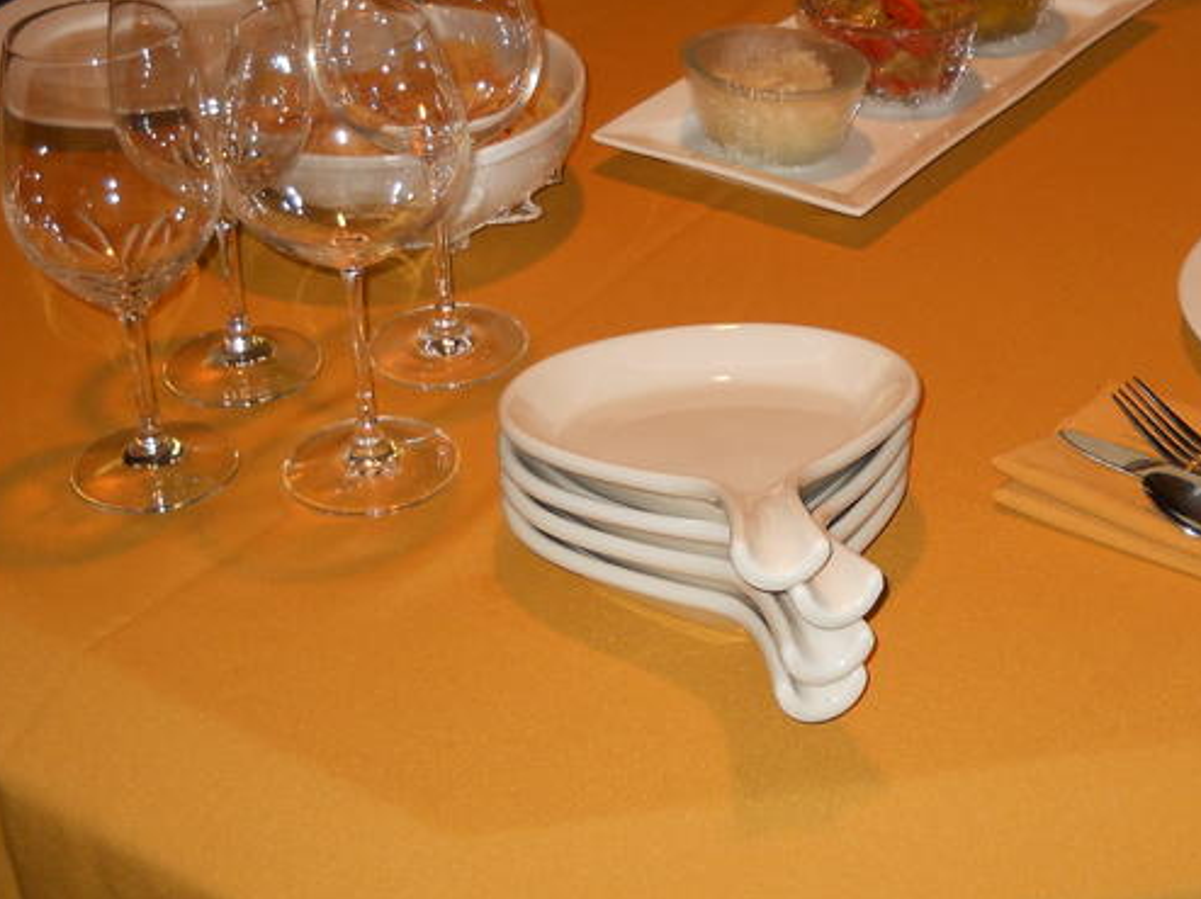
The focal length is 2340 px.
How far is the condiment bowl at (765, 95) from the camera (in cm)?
139.3
